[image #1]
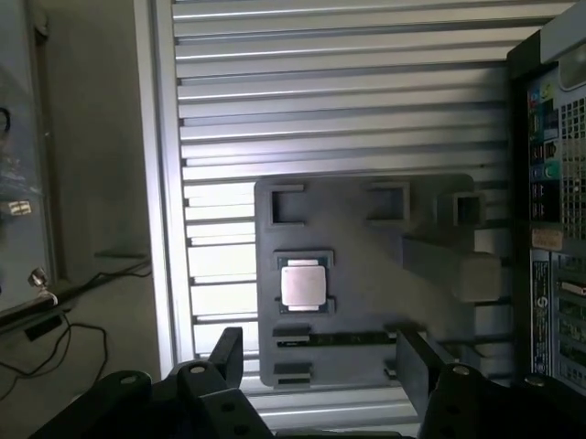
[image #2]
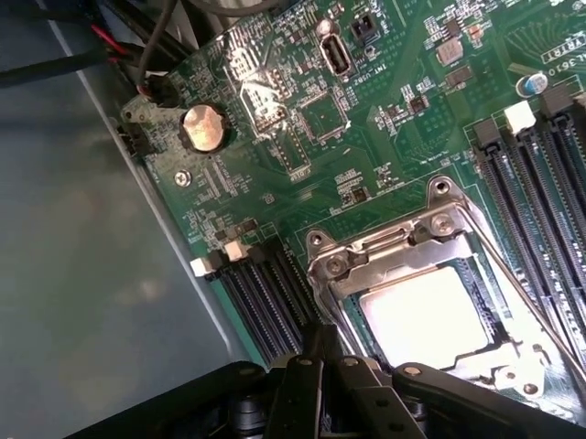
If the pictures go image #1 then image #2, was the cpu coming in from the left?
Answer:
yes
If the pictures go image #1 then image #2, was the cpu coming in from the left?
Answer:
yes
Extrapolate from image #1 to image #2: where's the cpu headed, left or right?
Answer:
right
